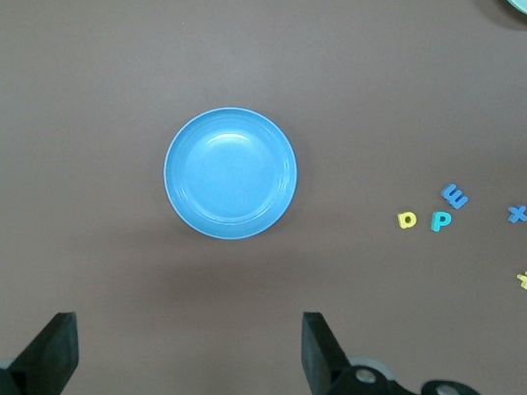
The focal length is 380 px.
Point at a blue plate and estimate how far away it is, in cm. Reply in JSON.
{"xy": [230, 173], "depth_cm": 58.4}
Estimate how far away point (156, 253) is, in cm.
60.8
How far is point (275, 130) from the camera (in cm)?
55.9
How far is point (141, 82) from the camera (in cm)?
57.9
